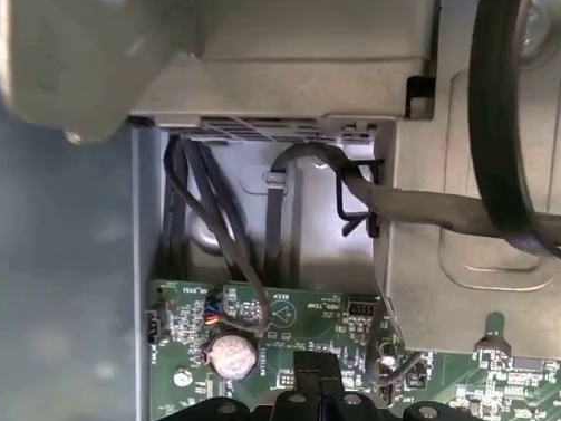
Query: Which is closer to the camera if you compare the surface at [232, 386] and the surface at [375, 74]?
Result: surface at [375, 74]
